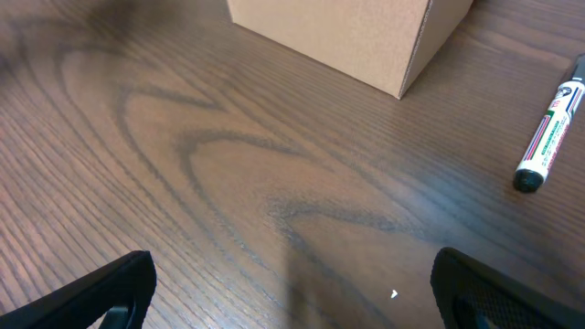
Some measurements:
Looking at the image, how far left or right of the fingertips is the container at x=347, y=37? Answer: Estimate: 42 millimeters to the right.
to reach the black marker do the jaws go right? True or false? Answer: True.
What's the forward offset of the container from the fingertips along the tool axis? Answer: 170 millimeters from the fingertips.
